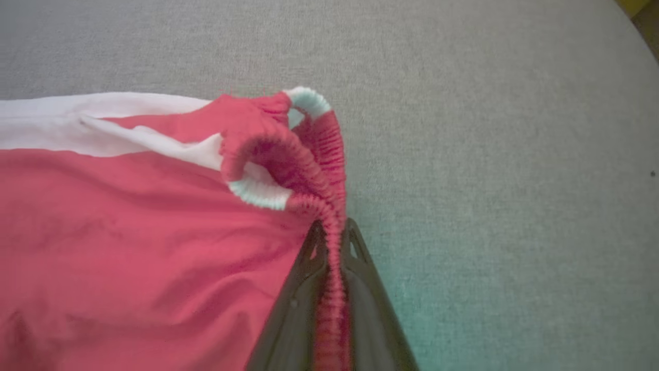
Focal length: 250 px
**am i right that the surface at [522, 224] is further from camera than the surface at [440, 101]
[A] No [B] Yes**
A

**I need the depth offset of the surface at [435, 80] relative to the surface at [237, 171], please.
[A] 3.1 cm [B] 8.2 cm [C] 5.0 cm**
B

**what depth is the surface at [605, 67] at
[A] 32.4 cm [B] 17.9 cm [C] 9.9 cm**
B

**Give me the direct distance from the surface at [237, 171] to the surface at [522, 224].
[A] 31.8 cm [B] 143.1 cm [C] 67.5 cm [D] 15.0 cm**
D

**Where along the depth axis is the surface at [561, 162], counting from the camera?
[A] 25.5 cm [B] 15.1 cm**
B

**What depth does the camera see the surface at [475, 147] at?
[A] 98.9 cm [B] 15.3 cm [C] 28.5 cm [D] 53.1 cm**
B

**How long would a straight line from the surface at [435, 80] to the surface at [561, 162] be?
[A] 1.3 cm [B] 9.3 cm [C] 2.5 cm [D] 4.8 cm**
B

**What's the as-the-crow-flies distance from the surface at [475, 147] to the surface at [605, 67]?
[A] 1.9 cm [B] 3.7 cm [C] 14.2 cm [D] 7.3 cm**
C

